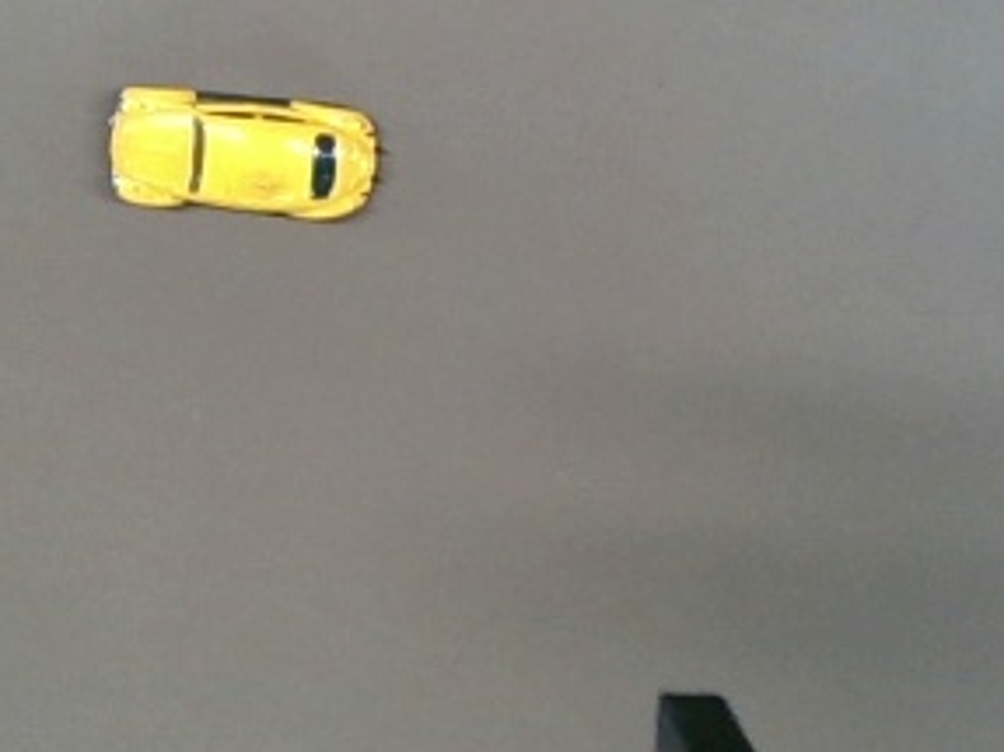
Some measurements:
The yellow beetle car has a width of 4.6 cm.
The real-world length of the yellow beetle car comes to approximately 10.5 cm.
